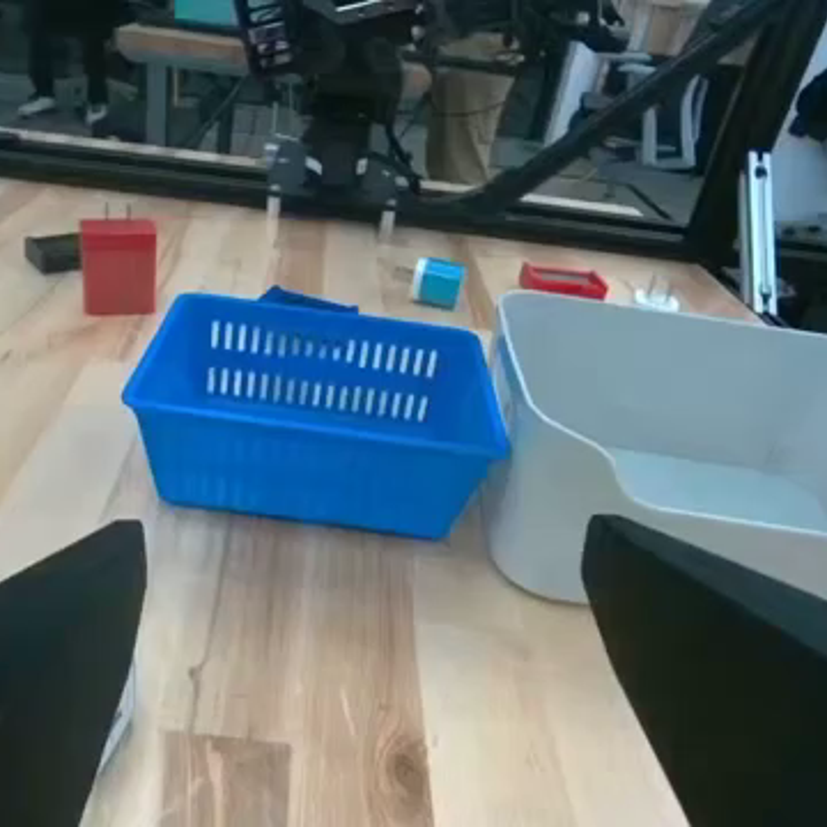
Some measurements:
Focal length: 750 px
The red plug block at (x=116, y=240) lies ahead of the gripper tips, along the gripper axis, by 0.373 m.
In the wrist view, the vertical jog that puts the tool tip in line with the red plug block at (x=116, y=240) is 0.004 m up.
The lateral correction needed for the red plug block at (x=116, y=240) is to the left.
